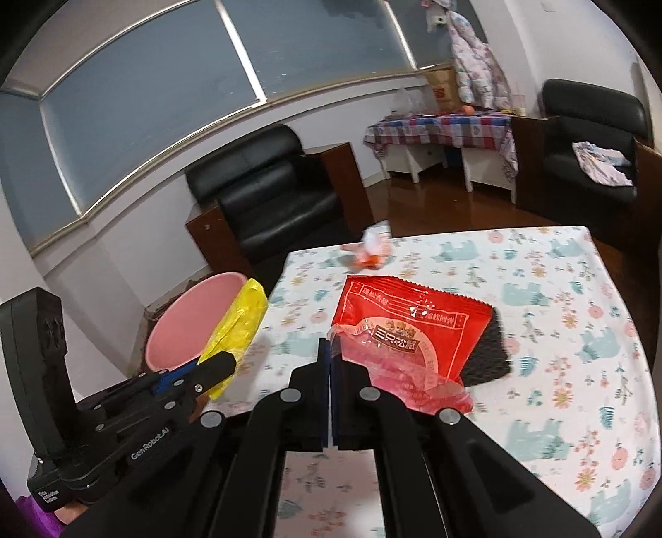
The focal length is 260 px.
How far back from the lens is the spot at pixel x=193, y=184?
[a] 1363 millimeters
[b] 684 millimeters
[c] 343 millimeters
a
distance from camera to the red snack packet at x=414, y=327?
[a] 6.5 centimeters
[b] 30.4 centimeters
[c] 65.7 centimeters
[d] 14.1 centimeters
d
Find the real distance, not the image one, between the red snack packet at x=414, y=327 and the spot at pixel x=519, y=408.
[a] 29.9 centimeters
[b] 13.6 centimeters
b
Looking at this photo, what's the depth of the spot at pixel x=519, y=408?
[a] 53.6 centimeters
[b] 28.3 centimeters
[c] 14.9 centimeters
c
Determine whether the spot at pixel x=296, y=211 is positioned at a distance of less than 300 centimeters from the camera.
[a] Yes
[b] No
a
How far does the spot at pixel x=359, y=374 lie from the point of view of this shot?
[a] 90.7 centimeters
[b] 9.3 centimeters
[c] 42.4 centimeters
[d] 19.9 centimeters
b
